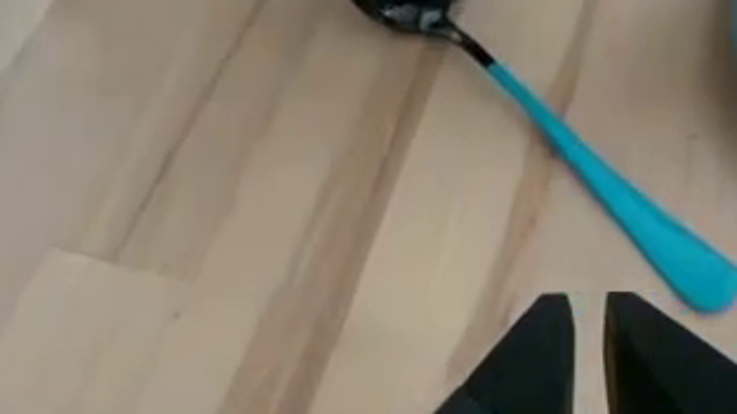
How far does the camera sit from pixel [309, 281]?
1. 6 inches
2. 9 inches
2
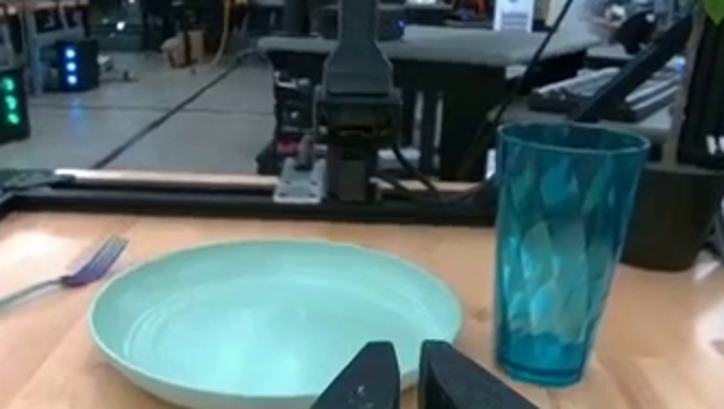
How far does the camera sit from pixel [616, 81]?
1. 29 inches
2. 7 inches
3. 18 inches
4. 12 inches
1
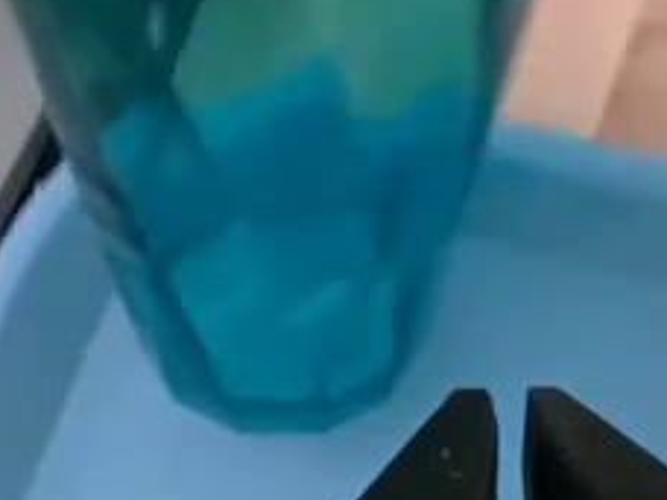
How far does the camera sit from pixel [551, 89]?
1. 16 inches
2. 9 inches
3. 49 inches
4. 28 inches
2
